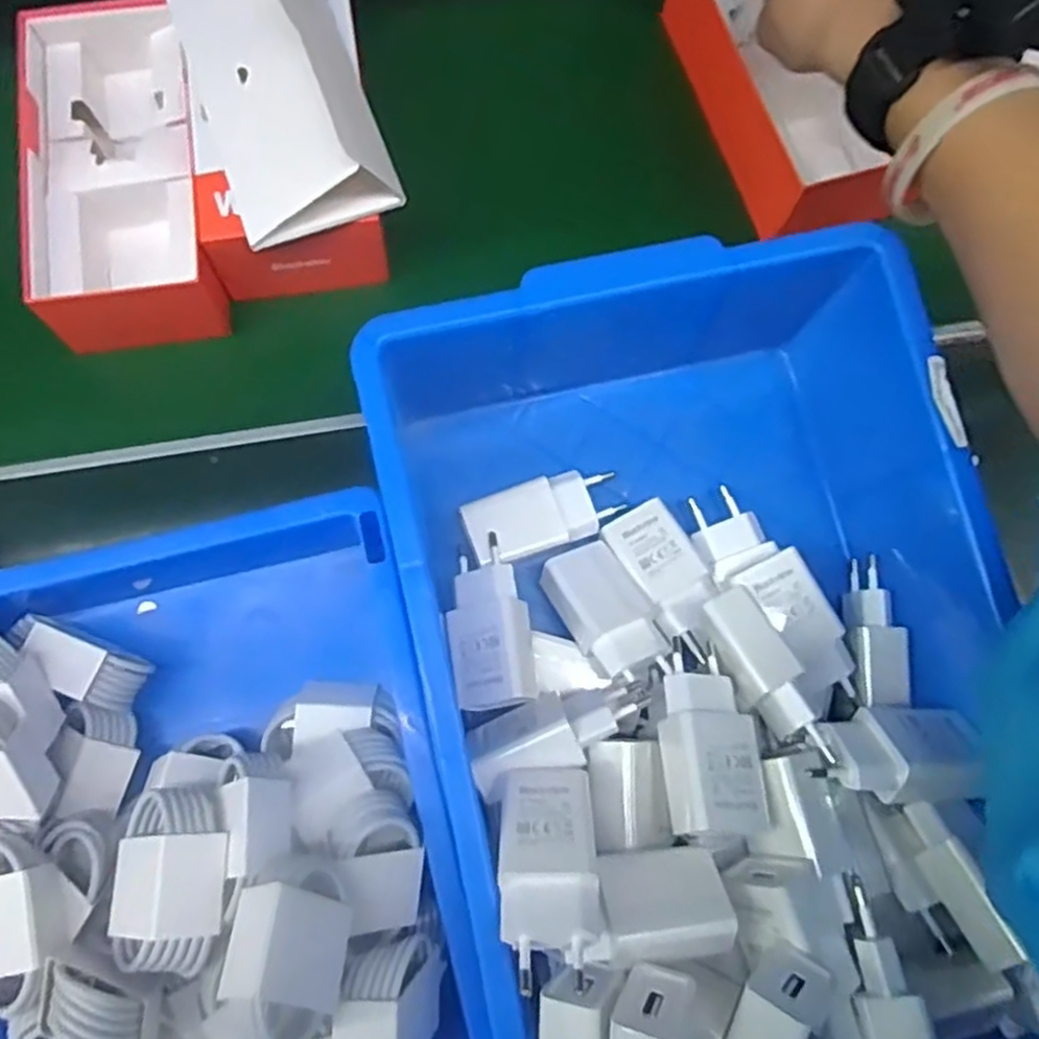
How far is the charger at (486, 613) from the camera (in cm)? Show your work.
Opposite edges: (488, 533), (515, 707)
Physical size ≈ 8.3 cm
Size in the image = √((515 - 488)² + (707 - 533)²) = 176 px
Focal length ≈ 760 px
Depth = focal length × physical size / size in the image = 760 × 8.3 / 176 = 35.8 cm
